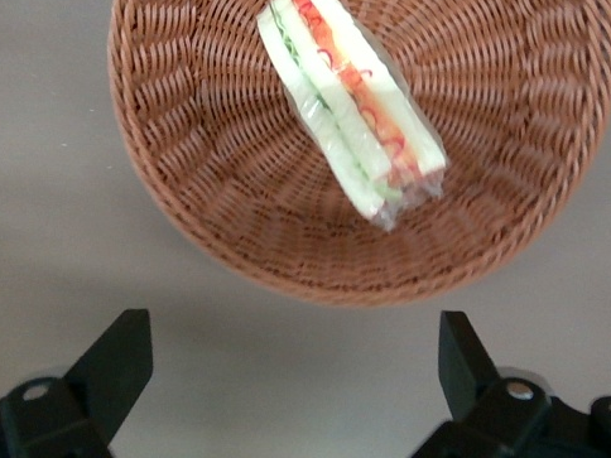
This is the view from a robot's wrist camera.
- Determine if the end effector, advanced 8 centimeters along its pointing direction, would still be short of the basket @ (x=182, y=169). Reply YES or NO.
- YES
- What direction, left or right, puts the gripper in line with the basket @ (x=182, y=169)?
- The basket @ (x=182, y=169)? left.
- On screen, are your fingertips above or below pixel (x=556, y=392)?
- The fingertips appear above pixel (x=556, y=392) in the photo.
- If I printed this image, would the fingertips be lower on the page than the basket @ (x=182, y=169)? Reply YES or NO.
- YES.
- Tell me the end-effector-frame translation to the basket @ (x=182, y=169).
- Move 8.8 centimeters left, 2.0 centimeters up and 16.5 centimeters forward.
